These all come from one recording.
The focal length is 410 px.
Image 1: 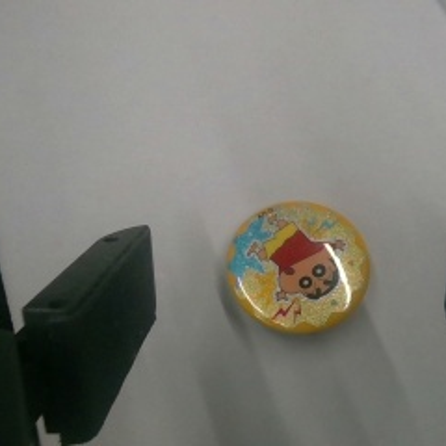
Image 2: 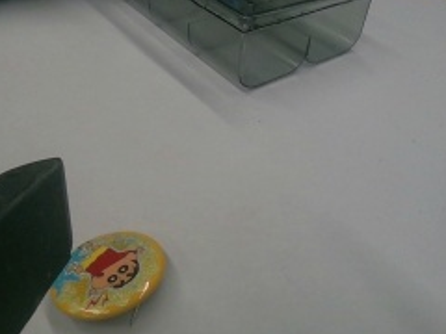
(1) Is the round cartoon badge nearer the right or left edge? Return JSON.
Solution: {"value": "left"}
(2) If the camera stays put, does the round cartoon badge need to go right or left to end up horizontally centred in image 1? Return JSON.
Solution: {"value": "left"}
